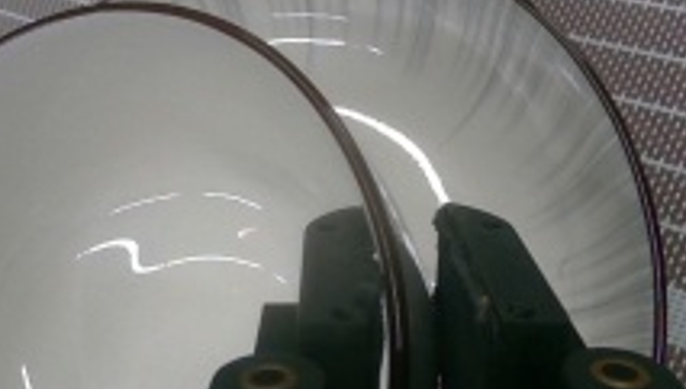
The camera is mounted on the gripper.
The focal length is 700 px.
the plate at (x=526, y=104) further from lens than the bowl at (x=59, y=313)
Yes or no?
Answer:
no
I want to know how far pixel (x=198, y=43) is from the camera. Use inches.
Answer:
4.3 inches
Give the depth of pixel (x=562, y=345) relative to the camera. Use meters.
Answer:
0.074 meters
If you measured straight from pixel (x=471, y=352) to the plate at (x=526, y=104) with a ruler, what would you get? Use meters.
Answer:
0.079 meters
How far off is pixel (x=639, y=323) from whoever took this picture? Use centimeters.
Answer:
11.3 centimeters
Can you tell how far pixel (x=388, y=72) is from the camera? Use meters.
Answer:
0.172 meters
